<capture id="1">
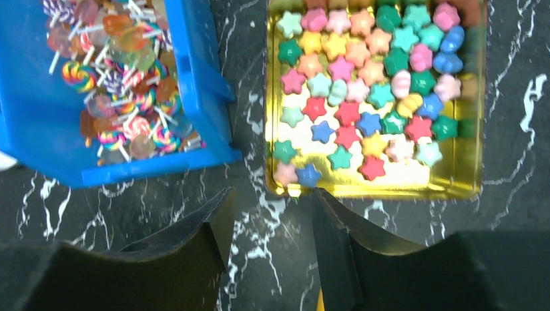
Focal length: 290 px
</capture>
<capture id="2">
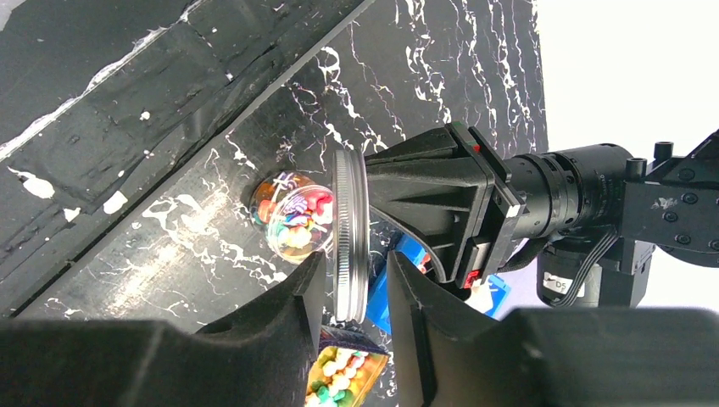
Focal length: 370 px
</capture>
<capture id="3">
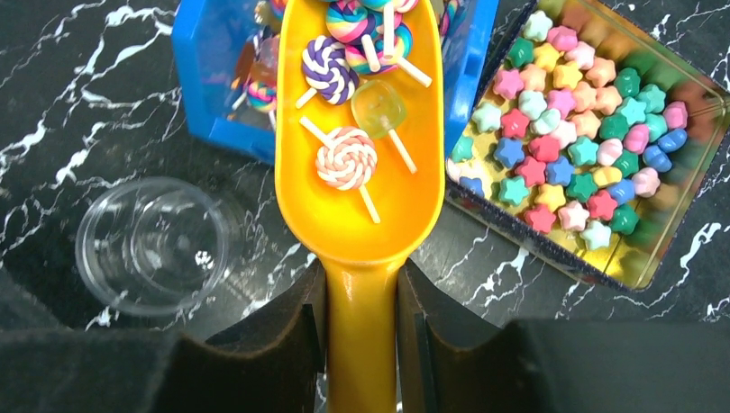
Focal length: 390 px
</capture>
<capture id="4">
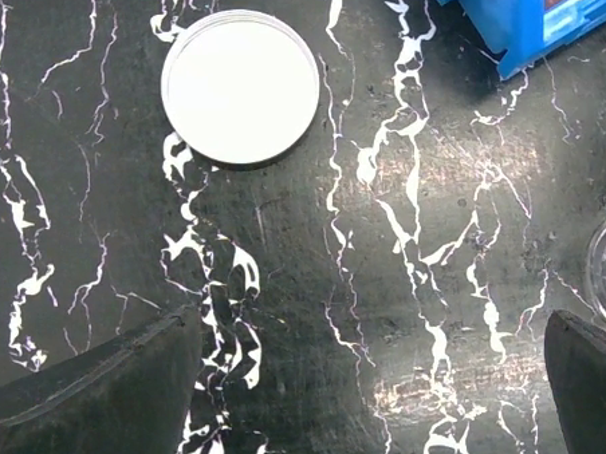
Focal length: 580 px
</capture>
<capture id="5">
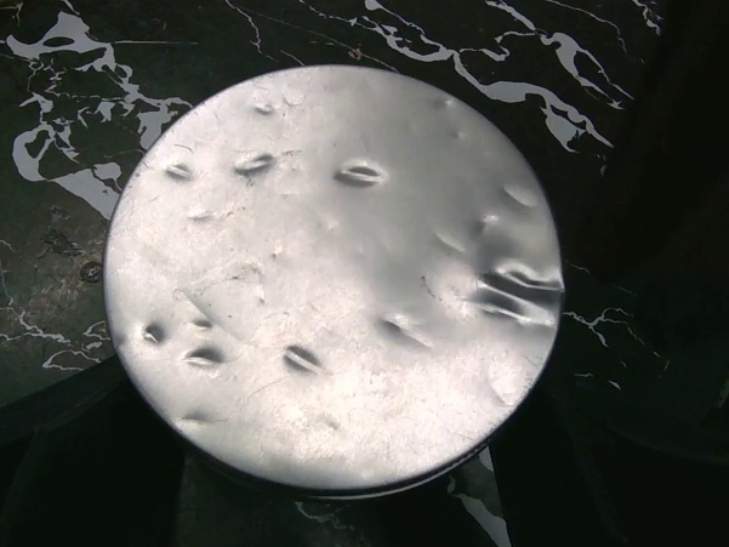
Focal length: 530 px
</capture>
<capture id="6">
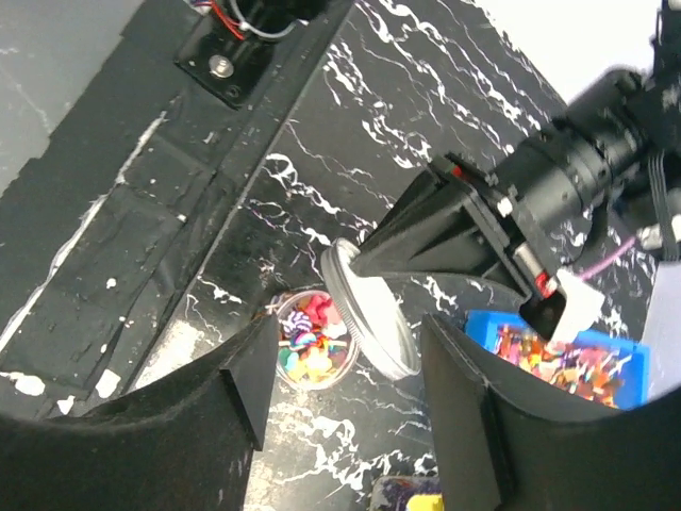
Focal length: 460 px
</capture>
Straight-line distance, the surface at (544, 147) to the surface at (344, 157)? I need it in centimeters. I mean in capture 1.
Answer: My estimate is 18.2 cm.
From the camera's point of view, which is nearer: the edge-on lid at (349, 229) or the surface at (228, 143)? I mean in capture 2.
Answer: The nearer one is the edge-on lid at (349, 229).
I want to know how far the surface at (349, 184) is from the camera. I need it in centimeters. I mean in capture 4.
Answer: Somewhere near 33.0 cm.
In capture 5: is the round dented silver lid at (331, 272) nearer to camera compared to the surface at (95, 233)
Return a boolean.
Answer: true
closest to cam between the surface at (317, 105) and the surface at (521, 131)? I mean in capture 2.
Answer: The surface at (317, 105) is the nearer one.
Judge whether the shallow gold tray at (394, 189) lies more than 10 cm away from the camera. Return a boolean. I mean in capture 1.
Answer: true
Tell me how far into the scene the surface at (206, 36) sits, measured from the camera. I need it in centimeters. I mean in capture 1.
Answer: It's roughly 25.3 cm from the lens.
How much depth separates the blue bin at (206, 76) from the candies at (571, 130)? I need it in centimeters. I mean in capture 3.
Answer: Close to 9.2 cm.
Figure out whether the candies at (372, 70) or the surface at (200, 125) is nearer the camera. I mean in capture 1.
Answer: The surface at (200, 125) is closest.
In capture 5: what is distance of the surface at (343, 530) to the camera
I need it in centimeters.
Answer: The surface at (343, 530) sits about 13.9 cm away.
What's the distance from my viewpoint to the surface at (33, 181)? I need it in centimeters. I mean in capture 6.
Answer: About 34.8 cm.
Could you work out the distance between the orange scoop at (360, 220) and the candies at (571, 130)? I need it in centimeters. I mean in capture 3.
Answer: Around 23.7 cm, point to point.
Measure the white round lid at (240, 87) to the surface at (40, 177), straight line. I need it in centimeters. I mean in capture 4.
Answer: I'd say 12.0 cm.
